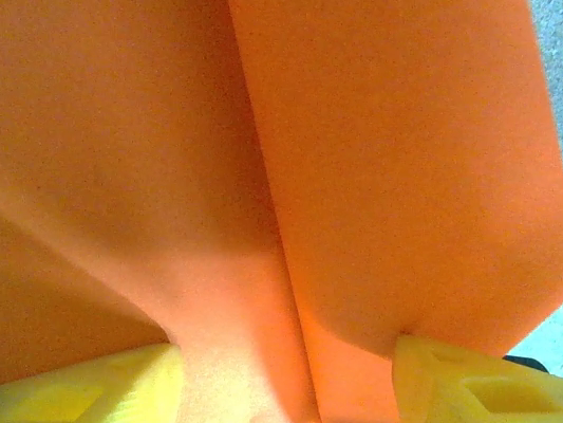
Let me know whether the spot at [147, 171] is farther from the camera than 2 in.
Yes.
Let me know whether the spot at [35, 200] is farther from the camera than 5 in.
No.
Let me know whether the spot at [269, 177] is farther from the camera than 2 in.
Yes.
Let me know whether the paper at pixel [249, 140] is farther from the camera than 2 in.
Yes.
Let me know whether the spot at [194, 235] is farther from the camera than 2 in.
Yes.
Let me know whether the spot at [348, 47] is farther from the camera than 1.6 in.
Yes.
